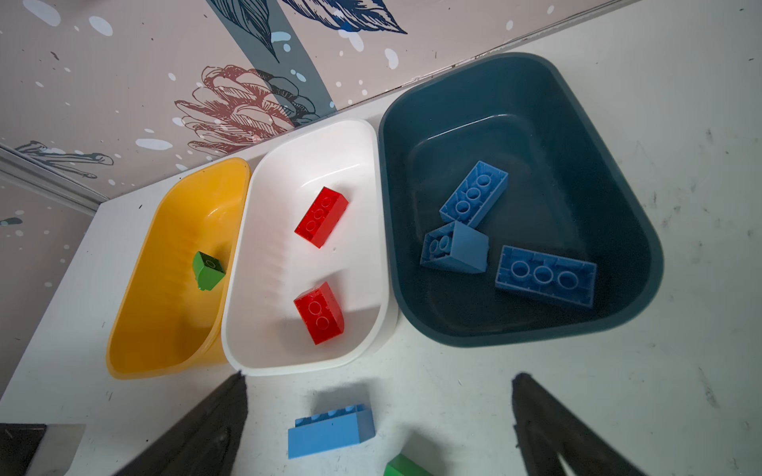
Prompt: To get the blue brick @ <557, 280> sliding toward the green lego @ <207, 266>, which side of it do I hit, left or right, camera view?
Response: right

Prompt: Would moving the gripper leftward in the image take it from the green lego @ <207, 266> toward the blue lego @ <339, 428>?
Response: no

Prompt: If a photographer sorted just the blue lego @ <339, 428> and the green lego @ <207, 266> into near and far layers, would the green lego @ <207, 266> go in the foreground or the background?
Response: the background

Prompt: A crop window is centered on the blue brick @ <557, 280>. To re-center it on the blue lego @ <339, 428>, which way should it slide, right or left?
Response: left

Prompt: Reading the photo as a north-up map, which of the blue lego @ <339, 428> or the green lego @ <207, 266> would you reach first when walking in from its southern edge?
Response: the blue lego

